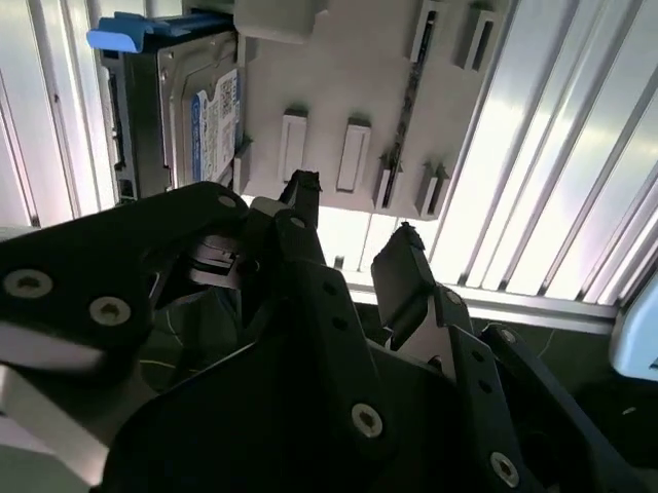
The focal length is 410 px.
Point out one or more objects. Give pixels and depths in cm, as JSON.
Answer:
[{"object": "plate", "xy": [350, 72], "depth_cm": 28.6}, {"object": "disk", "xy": [200, 114], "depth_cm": 20.3}]

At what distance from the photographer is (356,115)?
0.988 ft

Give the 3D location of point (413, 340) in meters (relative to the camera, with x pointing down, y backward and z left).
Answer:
(0.027, -0.115, -0.025)

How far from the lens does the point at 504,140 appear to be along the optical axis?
0.317 meters

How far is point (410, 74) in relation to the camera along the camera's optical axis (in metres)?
0.286

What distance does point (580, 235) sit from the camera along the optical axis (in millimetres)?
358

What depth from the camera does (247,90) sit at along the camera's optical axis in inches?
11.54

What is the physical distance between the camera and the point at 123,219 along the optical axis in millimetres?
83

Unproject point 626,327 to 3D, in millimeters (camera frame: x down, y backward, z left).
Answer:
(77, -375, -279)

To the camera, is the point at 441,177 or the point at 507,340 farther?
the point at 441,177

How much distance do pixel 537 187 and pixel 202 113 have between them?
27.2 cm

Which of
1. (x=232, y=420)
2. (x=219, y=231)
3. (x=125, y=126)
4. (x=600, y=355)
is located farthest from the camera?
(x=600, y=355)

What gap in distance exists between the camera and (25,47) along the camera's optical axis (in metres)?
0.291

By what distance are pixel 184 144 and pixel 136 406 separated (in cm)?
14.6

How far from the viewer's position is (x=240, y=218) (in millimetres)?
105

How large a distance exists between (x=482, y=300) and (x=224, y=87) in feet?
1.006

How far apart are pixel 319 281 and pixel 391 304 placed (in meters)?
0.051

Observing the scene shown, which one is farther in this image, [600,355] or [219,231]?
[600,355]
